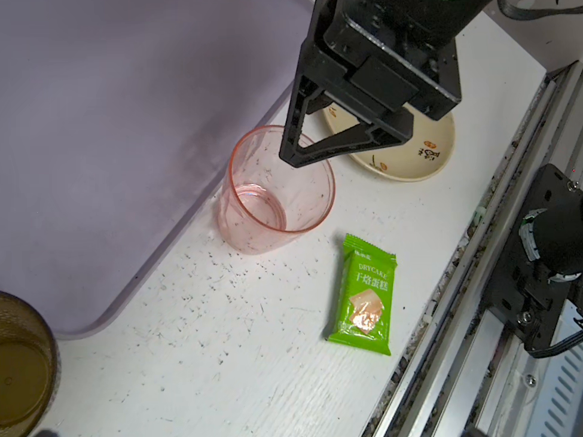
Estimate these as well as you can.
Query: How far is the point at (14, 400) located from the point at (439, 391)? (Unit: centimetres)
Result: 31.0
Query: Which one is deeper in the image, the point at (137, 119) or the point at (524, 95)?
Result: point at (524, 95)
Query: I need to know which is nearer the camera, the point at (231, 281) or the point at (448, 52).
Result: point at (448, 52)
